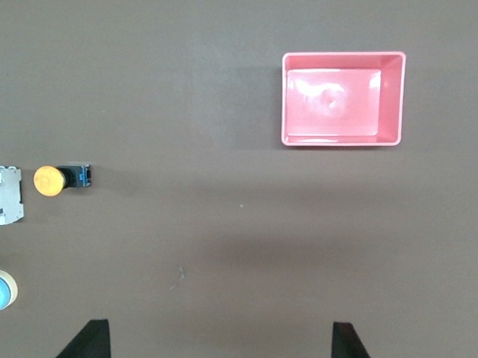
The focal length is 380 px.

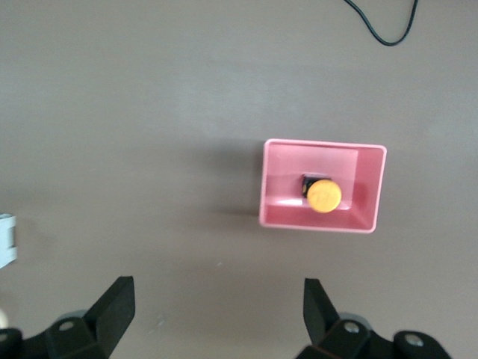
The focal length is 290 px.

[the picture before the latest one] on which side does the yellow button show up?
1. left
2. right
1.

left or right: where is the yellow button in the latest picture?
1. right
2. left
1.

